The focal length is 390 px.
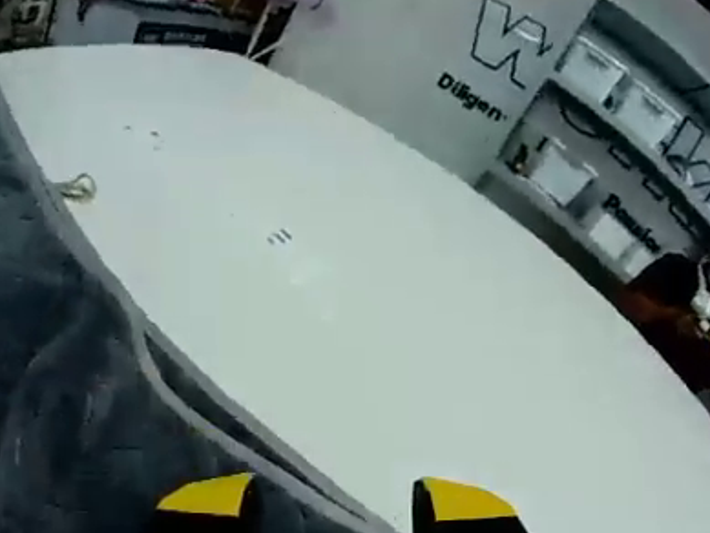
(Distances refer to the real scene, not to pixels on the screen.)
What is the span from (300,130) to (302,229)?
0.290 m

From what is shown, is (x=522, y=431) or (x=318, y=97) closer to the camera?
(x=522, y=431)

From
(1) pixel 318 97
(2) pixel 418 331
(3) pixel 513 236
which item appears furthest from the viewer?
(1) pixel 318 97

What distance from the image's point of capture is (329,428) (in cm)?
19.1

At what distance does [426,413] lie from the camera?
9.08 inches

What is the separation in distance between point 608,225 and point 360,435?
1.960 meters

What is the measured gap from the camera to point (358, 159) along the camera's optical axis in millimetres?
569

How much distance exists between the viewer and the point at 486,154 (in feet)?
7.527

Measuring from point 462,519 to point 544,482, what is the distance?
206mm

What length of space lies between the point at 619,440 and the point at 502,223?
0.458 m

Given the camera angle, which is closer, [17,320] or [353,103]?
[17,320]

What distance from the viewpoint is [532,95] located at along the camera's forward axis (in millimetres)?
1525

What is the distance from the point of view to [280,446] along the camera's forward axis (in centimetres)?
16.9

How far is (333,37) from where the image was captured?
228.1 centimetres

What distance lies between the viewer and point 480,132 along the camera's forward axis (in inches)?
89.20

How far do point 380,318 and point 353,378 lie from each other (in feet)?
0.230

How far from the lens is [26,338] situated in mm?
131

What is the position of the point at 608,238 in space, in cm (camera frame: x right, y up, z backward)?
(128.7, 17.5, -166.0)

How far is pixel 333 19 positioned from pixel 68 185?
255.2 cm

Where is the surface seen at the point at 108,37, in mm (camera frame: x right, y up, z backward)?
(-1405, 1419, -1653)

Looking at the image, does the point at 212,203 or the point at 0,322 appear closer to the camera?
the point at 0,322

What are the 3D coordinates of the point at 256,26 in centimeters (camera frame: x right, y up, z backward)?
(-64.4, 170.0, -227.0)

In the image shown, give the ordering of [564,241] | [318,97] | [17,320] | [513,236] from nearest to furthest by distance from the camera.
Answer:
[17,320], [513,236], [318,97], [564,241]
